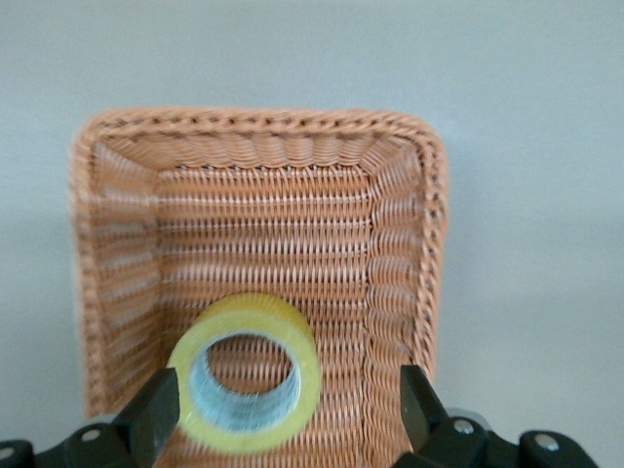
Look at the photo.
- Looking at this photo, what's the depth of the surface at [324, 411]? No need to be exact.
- 329 mm.
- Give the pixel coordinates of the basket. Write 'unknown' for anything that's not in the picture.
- [254, 121]
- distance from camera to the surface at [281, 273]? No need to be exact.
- 311 mm.
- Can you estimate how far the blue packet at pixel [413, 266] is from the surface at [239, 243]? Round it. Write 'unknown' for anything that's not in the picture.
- unknown
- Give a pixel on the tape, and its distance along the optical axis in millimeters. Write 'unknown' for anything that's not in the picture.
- [246, 374], 322 mm
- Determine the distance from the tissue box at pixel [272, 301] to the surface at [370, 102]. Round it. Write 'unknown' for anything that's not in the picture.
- unknown
